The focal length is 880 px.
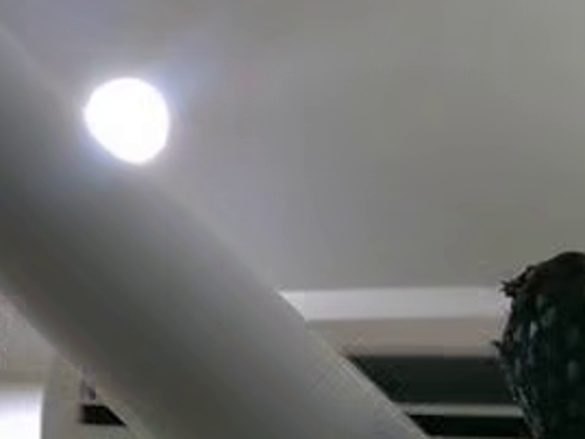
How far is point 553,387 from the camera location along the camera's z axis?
9.0 cm

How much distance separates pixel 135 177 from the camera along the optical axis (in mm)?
92

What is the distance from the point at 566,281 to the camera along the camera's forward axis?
92 mm

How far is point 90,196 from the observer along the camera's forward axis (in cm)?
8.9

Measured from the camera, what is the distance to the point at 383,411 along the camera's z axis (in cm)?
8.1

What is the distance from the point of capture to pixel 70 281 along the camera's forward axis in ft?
0.287

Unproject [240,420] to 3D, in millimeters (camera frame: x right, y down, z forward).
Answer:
(-5, 20, 84)

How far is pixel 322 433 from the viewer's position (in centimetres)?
8.2

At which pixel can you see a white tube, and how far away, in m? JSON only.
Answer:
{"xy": [14, 187], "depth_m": 0.089}

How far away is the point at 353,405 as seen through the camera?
0.270 ft
